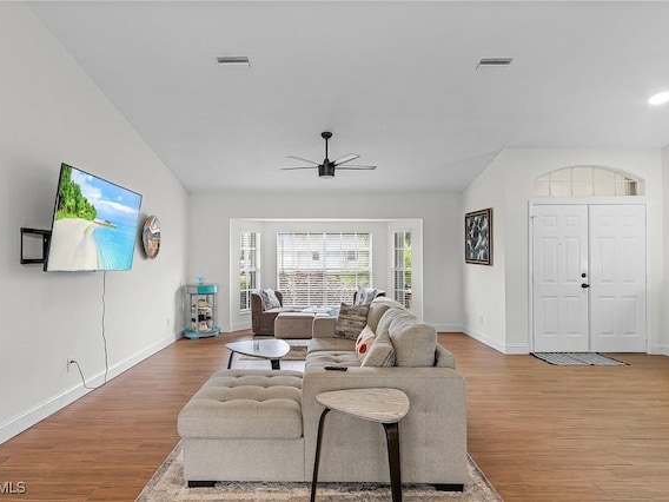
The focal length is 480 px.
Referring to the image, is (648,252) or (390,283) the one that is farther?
(390,283)

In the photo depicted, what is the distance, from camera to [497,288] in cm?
668

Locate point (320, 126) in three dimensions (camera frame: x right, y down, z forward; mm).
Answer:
(-162, -1458, 5623)

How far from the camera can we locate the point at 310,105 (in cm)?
513

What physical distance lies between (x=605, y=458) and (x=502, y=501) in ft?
3.39

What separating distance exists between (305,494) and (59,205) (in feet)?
8.83

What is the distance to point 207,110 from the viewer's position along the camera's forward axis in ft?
17.1

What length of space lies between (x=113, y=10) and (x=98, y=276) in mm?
2459

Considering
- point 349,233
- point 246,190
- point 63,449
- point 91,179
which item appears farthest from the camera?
point 349,233

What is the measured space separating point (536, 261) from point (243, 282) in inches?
193

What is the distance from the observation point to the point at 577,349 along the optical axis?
6454 millimetres

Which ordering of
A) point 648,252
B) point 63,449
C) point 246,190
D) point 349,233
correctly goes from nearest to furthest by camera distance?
point 63,449 < point 648,252 < point 246,190 < point 349,233

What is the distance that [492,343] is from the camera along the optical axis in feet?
22.3

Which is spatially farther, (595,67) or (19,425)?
(595,67)

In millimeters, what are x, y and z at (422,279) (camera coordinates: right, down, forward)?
(1497, 494, 8247)

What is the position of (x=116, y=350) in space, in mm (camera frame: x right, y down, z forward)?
(-2379, 1083, 5151)

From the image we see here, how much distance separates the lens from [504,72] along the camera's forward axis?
4573mm

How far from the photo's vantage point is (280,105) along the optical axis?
202 inches

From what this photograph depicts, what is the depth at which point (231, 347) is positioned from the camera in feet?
15.4

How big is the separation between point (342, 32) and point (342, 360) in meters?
2.69

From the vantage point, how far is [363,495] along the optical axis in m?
2.59

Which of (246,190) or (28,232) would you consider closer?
(28,232)

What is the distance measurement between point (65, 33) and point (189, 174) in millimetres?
3362
